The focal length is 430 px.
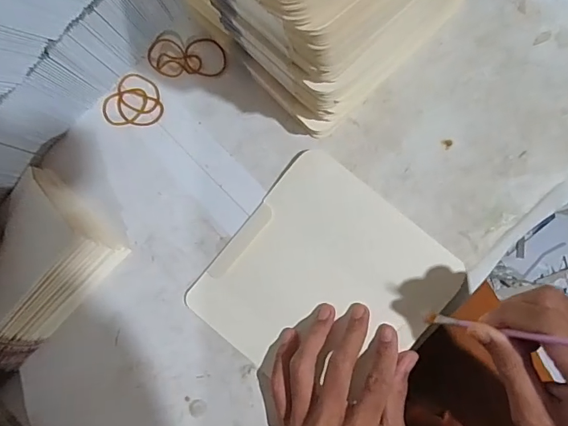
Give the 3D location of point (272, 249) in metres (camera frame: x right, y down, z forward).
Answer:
(-0.010, 0.031, 0.358)

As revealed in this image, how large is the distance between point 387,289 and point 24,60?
31.0 cm

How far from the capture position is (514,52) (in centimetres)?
35.1

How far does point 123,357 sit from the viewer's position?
364 mm

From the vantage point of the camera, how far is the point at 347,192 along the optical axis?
35.1cm

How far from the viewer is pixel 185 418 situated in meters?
0.351

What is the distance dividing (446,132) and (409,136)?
28 millimetres

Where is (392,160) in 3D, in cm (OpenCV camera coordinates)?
(8.8, -4.2, 35.5)

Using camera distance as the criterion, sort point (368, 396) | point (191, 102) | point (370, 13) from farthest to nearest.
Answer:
point (191, 102), point (368, 396), point (370, 13)

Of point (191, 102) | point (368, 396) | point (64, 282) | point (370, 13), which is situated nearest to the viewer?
point (370, 13)

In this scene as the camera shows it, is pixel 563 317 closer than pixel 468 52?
Yes

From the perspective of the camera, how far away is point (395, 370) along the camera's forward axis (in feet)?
1.054

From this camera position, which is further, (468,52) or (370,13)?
(468,52)

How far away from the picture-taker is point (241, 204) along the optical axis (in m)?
0.361

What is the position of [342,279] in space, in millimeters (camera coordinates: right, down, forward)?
(47, 55, 351)

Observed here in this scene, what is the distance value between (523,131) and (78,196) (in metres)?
0.364

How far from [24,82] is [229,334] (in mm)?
242

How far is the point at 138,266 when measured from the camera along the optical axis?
1.204 ft

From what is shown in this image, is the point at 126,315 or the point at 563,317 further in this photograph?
the point at 126,315

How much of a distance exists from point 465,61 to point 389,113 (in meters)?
0.073

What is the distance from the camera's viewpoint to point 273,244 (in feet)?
1.172

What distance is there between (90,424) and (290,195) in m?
0.260

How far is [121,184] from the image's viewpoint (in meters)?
0.374
